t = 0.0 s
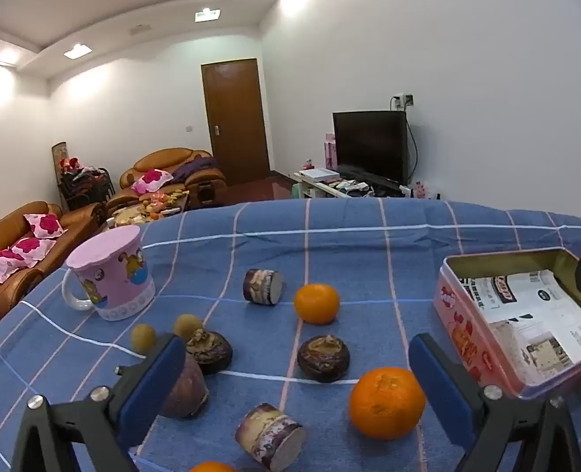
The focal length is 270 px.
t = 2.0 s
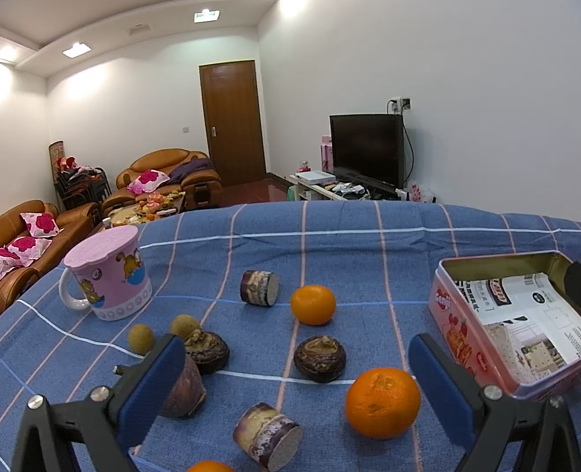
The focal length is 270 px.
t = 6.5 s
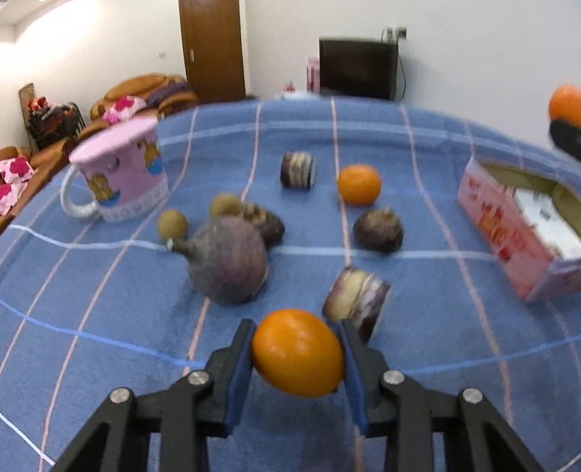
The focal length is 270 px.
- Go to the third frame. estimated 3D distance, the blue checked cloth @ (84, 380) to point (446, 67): 5.4 ft
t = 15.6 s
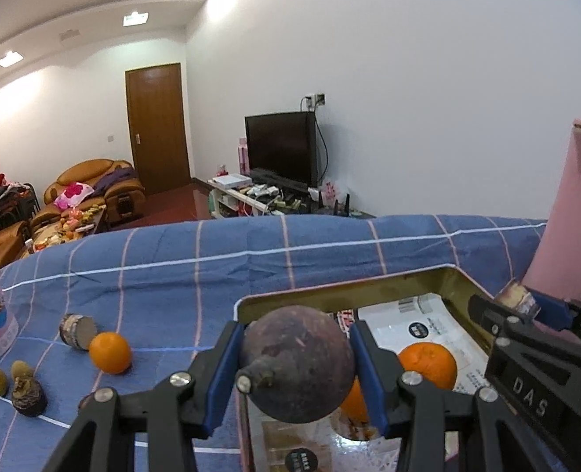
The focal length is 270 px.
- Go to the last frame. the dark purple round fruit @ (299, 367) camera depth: 0.3 ft
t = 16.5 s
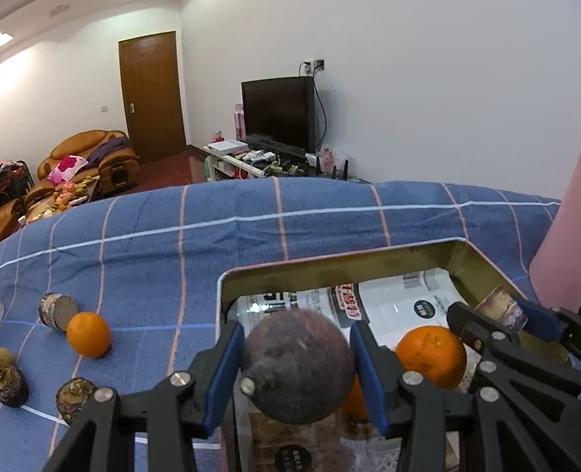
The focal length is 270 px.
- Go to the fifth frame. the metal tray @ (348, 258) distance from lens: 0.6 ft
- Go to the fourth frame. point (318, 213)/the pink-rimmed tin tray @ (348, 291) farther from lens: point (318, 213)
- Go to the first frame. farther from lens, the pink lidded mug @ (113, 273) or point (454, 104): point (454, 104)
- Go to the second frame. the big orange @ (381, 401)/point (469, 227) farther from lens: point (469, 227)
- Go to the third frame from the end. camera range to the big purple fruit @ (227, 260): 0.4 ft
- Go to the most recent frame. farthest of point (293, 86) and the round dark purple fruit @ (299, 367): point (293, 86)
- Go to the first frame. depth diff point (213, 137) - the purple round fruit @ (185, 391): 12.6 ft
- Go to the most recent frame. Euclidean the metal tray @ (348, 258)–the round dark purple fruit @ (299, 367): 0.4 ft
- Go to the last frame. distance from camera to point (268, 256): 0.7 ft
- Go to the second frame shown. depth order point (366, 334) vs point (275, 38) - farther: point (275, 38)
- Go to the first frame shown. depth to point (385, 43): 4.5 ft
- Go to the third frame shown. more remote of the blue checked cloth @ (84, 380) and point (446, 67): point (446, 67)
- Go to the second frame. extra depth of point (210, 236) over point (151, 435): 0.7 ft
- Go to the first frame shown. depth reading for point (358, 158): 6.1 ft
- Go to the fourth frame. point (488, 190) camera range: 2.7 ft
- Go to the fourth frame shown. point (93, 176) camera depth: 9.4 ft
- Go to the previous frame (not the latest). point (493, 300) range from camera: 0.4 ft
